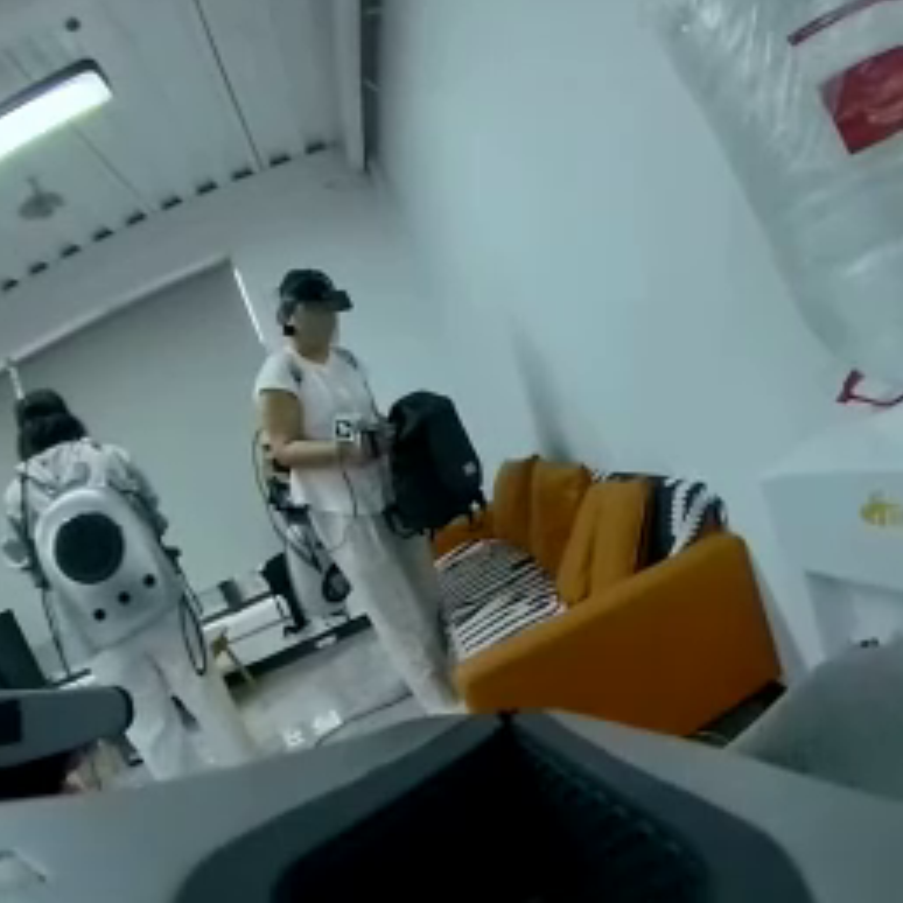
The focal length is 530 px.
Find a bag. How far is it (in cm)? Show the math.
Pixel: (432, 453)
Edges: (435, 397), (435, 526)
Size in the image = 526 - 397 = 129 px
Actual size ≈ 39.4 cm
Depth = focal length × actual size / size in the image = 530 × 39.4 / 129 = 161.9 cm
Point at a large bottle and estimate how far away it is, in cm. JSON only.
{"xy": [845, 75], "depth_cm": 29.0}
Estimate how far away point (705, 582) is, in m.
1.057
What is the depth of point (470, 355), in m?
2.501
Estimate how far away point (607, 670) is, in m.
1.010
